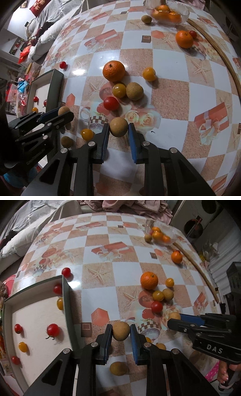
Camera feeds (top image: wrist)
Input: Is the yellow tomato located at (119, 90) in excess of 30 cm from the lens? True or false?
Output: False
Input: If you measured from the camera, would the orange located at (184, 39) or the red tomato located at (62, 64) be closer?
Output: orange
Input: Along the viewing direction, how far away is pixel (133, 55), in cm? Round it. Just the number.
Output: 16
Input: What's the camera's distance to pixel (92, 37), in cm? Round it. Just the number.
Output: 21
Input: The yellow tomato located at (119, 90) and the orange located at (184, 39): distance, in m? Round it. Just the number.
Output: 0.16
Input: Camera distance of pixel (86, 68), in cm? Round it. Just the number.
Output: 19
